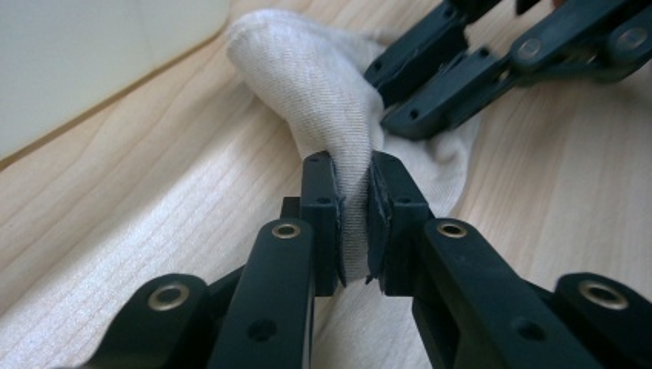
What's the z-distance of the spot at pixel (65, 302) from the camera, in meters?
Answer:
Around 0.090 meters.
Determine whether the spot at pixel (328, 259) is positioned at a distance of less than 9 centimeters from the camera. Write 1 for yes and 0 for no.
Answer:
1
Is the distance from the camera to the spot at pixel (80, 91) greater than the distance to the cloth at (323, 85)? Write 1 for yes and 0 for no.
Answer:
1
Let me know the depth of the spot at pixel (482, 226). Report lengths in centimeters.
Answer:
12.5 centimeters from the camera.
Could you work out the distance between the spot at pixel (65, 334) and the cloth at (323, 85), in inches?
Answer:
approx 3.7 inches
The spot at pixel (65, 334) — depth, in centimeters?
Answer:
I'd estimate 8.6 centimeters.
